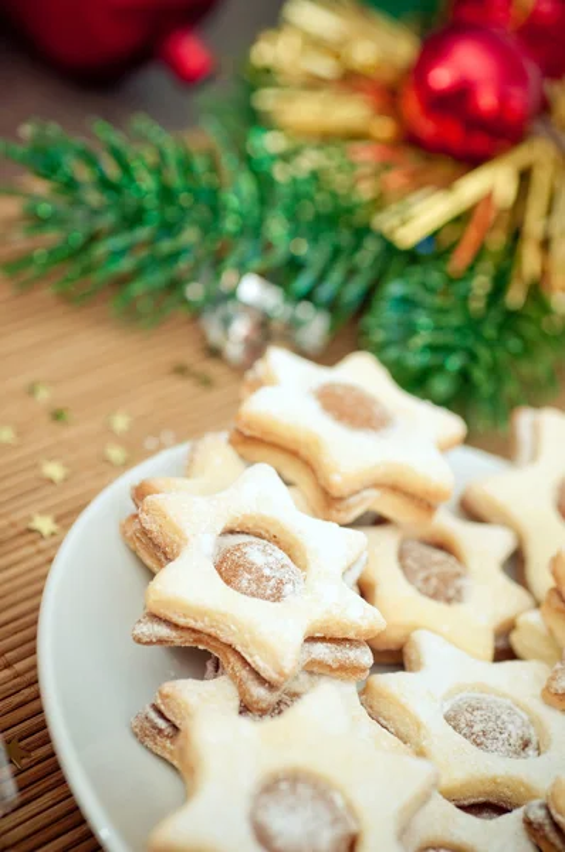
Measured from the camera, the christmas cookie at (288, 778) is 284mm away.
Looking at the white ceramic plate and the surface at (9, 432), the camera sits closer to the white ceramic plate.
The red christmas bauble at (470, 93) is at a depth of 447mm.
